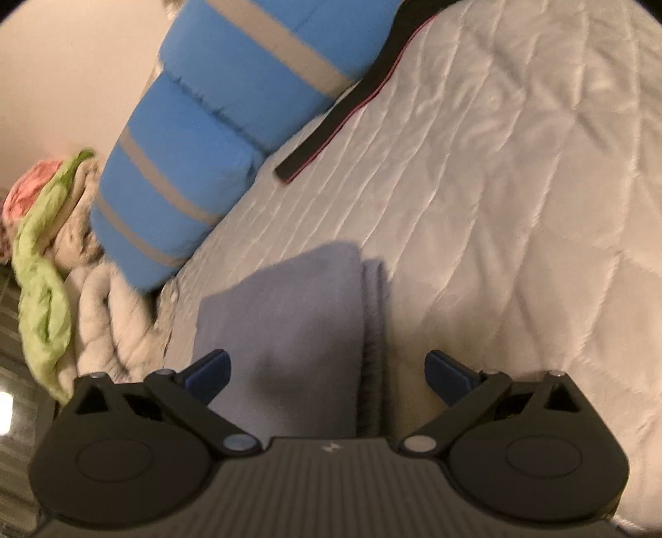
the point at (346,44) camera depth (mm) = 333
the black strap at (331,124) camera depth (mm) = 381
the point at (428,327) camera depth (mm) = 168
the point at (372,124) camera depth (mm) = 316
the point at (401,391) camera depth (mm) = 165
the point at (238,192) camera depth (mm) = 577
